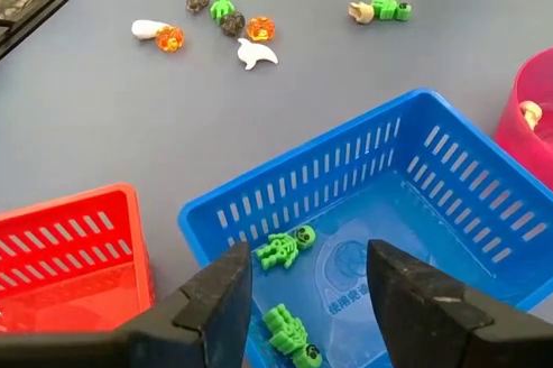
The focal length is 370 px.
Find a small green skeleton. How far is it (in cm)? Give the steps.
Location: (278, 253)
Opposite edges: (258, 256), (313, 242)
Apparent size = sqrt((313 - 258)^2 + (256 - 242)^2) = 57 px
Real size ≈ 3.2 cm
Depth = focal length * real size / apparent size = 370 * 3.2 / 57 = 20.8 cm
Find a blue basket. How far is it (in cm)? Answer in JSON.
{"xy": [403, 180], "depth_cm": 23.5}
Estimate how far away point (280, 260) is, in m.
0.203
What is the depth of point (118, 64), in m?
0.302
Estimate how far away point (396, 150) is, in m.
0.225
